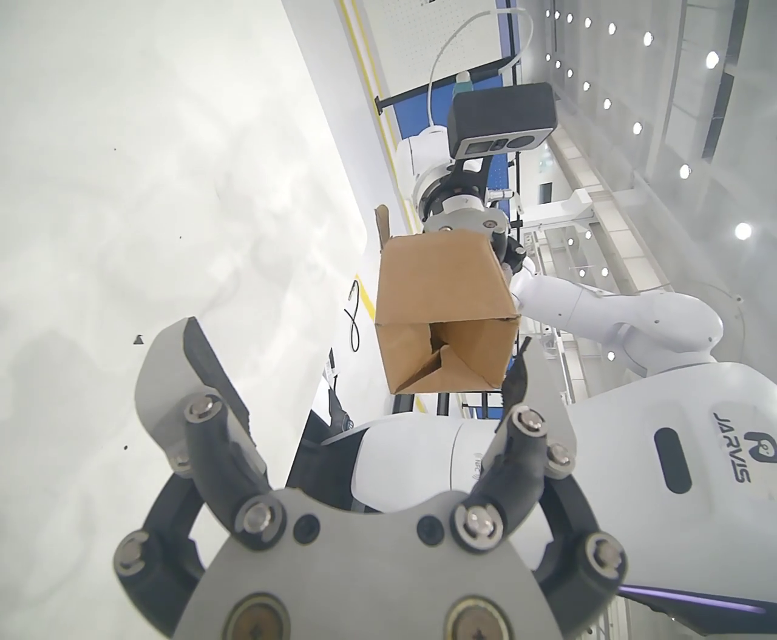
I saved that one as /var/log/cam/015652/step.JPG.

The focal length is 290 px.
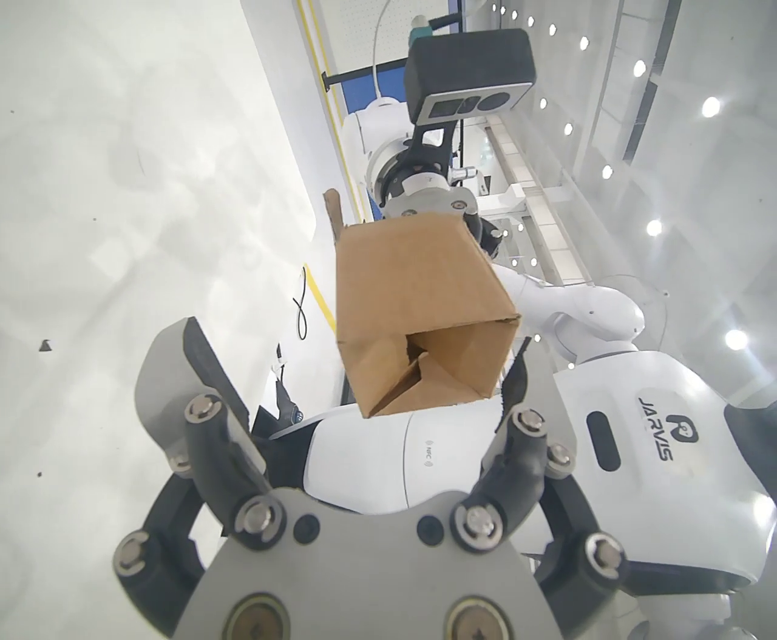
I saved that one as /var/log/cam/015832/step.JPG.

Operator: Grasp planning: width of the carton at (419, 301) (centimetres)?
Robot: About 7.9cm.
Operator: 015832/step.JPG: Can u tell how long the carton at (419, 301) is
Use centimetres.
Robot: I make the carton at (419, 301) about 12.0cm.
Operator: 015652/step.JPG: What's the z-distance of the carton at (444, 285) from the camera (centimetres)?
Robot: Roughly 18.3cm.
